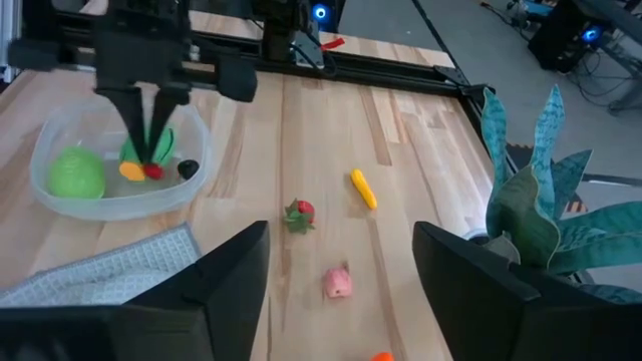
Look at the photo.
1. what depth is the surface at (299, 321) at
0.318 metres
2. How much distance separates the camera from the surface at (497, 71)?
2.745 metres
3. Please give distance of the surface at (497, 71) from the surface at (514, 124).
0.724 metres
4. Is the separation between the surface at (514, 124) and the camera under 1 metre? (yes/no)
No
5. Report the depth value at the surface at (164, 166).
0.401 metres
